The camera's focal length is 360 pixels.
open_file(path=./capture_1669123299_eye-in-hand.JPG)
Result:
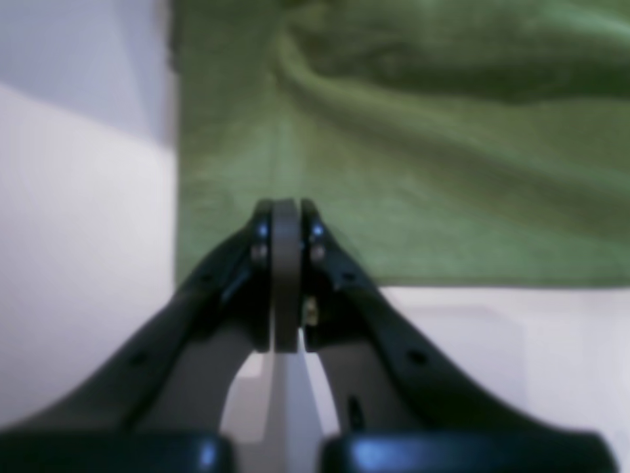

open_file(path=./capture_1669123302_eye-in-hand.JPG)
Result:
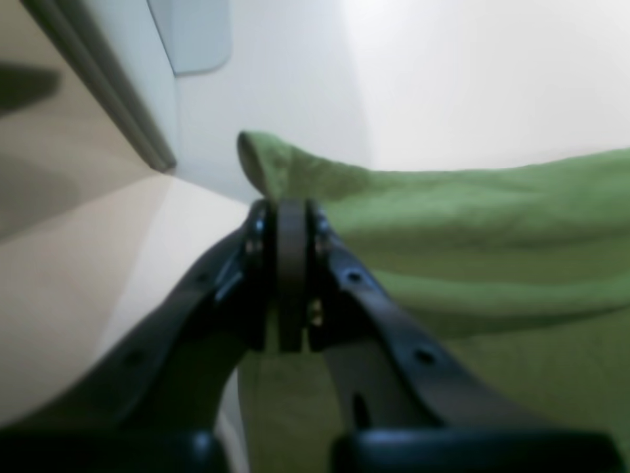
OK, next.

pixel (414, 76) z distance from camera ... 0.34 m
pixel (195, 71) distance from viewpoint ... 0.34 m
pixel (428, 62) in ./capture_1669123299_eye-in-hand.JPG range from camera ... 0.14 m
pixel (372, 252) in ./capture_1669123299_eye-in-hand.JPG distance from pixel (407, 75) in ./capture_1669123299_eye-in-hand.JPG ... 0.07 m
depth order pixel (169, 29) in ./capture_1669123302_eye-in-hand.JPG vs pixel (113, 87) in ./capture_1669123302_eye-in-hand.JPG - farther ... pixel (169, 29) in ./capture_1669123302_eye-in-hand.JPG
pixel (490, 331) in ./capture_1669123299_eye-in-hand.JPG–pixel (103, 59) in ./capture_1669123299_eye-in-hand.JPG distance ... 0.18 m
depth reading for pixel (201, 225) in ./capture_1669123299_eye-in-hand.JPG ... 0.13 m
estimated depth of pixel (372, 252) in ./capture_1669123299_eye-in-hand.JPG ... 0.13 m
